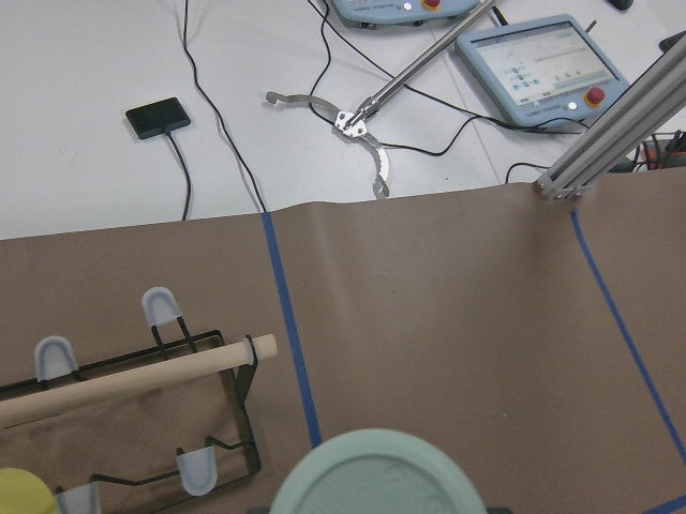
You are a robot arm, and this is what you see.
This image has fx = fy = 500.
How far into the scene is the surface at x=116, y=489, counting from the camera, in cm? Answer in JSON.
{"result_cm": 42}

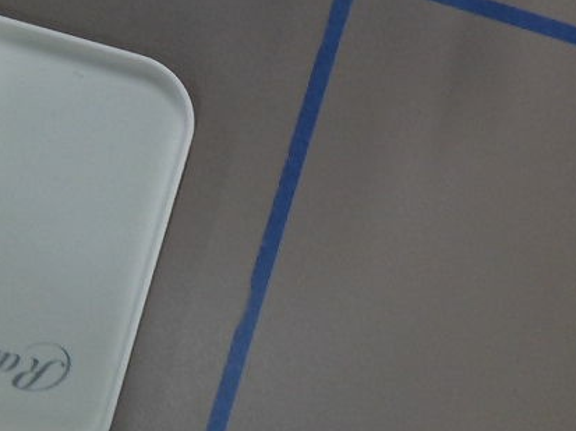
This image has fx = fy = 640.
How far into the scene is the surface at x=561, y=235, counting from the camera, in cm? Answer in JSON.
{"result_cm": 36}

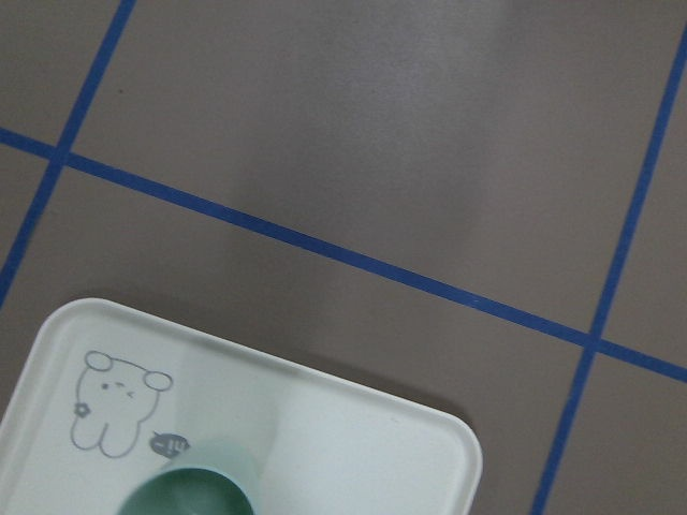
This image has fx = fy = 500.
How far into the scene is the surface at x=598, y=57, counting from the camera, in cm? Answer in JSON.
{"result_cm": 39}

